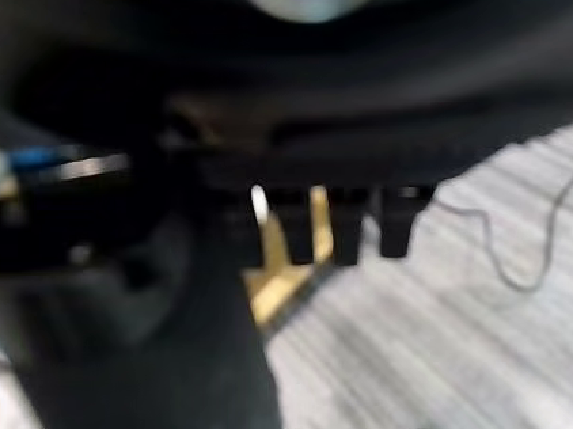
Which sits further from the lens, the spot at (531,357) or the spot at (473,245)? Answer in a sentence.
Out of the spot at (473,245) and the spot at (531,357), the one further from the camera is the spot at (473,245).
camera to the spot at (147,399) distance pls
Answer in a sentence.
Relative to the camera, the spot at (147,399) sits at a depth of 2.1 in.
How far are the spot at (147,399) and the spot at (560,323) from each other? Answer in a sentence.
Between the spot at (147,399) and the spot at (560,323), the distance is 22.9 in.
From the spot at (466,310), how far is the spot at (541,112)? Answer in a sentence.
Measured point to point, the spot at (466,310) and the spot at (541,112) are 22.2 in apart.
Does the spot at (560,323) fall at a range of less than 30 in from the camera? (Y/N)
Y
distance from the spot at (420,345) to the spot at (473,245)? Answer in a sentence.
The distance separating the spot at (420,345) and the spot at (473,245) is roughly 6.8 in.
Could you estimate how far the spot at (420,345) is from the camera? Answer in a sentence.
The estimated depth of the spot at (420,345) from the camera is 21.9 in.
